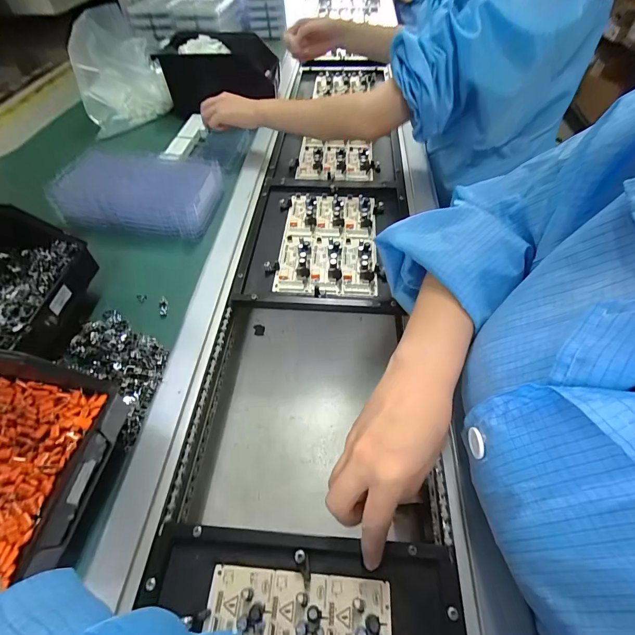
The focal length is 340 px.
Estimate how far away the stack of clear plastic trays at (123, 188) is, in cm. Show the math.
Endpoints: (48, 184), (219, 203)
True size ≈ 26.6 cm
Size in pixels = √((219 - 48)² + (203 - 184)²) = 172 px
Depth = focal length × true size / size in pixels = 340 × 26.6 / 172 = 52.6 cm
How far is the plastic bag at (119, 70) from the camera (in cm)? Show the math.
Endpoints: (93, 7), (137, 127)
True size ≈ 25.5 cm
Size in pixels = √((137 - 93)² + (127 - 7)²) = 128 px
Depth = focal length × true size / size in pixels = 340 × 25.5 / 128 = 67.7 cm
